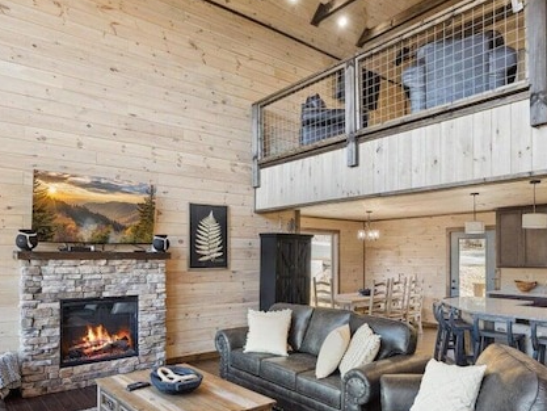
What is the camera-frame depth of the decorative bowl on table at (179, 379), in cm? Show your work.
Edges: (150, 381), (202, 378)
Actual size parallel to the image plane ≈ 39.2 cm
Apparent size = √((202 − 150)² + (381 − 378)²) = 52 px
Focal length ≈ 420 px
Depth = focal length × actual size ÷ apparent size = 420 × 39.2 ÷ 52 = 316.6 cm
